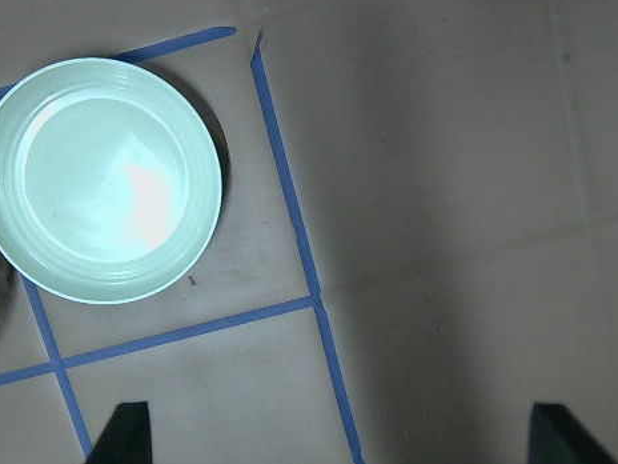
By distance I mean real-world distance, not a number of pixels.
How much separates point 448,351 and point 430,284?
0.207 feet

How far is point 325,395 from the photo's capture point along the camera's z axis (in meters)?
0.553

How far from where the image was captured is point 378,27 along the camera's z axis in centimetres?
49.5

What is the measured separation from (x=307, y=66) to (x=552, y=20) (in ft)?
0.656

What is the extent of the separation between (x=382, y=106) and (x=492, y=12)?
11.3cm

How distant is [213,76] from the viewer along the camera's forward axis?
0.494 meters

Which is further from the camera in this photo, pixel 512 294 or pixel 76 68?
pixel 512 294

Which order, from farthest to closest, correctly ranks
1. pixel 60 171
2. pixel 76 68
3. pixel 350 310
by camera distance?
1. pixel 350 310
2. pixel 60 171
3. pixel 76 68

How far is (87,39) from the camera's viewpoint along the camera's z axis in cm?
48.2

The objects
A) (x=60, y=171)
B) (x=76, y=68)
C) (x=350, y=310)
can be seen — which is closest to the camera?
(x=76, y=68)

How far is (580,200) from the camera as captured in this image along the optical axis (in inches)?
20.98

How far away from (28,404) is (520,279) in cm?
44.5

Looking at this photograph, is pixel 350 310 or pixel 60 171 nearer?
pixel 60 171

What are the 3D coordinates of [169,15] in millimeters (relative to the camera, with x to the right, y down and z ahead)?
(-111, -172, 482)

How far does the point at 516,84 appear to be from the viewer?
511mm

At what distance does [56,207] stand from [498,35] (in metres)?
0.388

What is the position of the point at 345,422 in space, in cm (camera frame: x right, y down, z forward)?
(3.2, 17.0, 55.9)

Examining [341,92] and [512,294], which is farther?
[512,294]

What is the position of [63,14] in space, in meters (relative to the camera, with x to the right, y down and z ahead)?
(-0.195, -0.173, 0.477)

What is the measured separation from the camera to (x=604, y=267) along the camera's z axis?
0.546 meters

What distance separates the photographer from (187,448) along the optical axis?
556 millimetres

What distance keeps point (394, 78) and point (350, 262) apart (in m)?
0.157

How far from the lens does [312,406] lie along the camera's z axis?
0.554 meters
